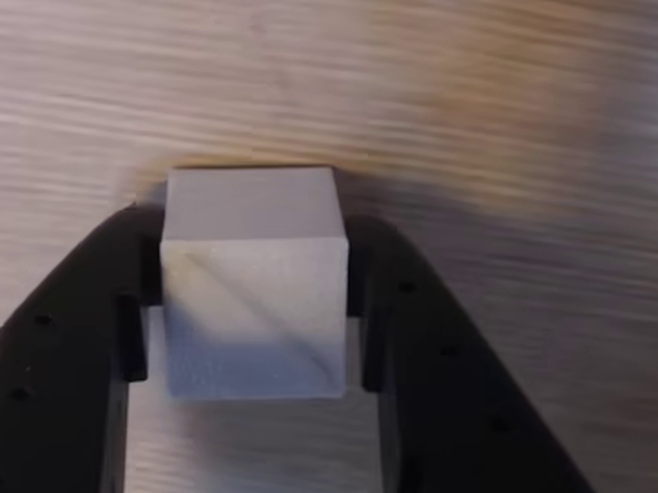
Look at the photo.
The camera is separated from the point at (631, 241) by 13.7 cm.
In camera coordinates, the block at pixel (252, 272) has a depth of 11.5 cm.
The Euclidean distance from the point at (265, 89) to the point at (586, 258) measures 6.2 cm.
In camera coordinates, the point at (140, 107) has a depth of 12.1 cm.
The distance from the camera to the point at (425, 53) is 12.2 cm.
